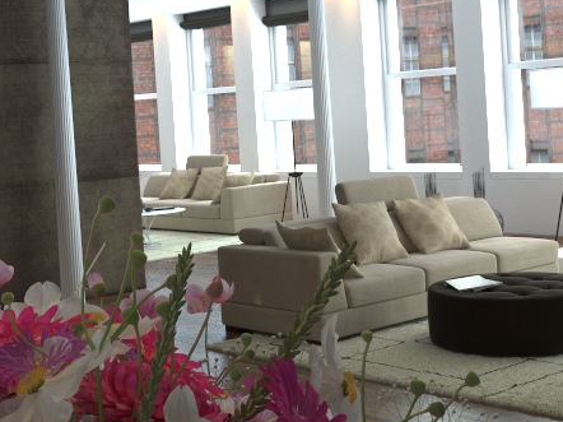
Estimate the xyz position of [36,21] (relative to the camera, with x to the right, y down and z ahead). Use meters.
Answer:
(-2.01, -1.56, 9.11)

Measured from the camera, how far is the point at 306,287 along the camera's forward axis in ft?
23.6

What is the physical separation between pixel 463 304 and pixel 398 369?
578 mm

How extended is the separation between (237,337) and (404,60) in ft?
22.5

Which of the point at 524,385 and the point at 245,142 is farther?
the point at 245,142

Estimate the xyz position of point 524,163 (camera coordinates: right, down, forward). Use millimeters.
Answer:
(2663, -526, 12577)

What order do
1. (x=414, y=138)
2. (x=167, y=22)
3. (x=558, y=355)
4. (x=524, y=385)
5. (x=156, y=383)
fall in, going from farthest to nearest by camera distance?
(x=167, y=22), (x=414, y=138), (x=558, y=355), (x=524, y=385), (x=156, y=383)

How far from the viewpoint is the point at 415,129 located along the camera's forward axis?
1366 centimetres

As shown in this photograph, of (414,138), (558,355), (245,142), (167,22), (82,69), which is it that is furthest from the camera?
(167,22)

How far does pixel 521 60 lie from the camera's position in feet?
41.0

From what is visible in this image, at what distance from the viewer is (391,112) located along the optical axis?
1391 centimetres

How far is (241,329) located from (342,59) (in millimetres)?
6838

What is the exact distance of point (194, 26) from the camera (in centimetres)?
1642

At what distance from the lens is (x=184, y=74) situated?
1672 centimetres

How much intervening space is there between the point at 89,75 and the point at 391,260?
3.15 meters

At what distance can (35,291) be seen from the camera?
2.24 feet

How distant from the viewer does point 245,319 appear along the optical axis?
7653 mm

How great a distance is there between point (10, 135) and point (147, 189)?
6735 millimetres

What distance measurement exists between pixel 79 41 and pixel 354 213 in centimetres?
297

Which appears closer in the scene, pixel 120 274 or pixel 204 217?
pixel 120 274

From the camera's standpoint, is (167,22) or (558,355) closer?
(558,355)

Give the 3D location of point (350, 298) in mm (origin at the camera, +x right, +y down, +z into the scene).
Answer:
(438, 555, 7282)

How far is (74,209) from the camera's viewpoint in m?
9.07
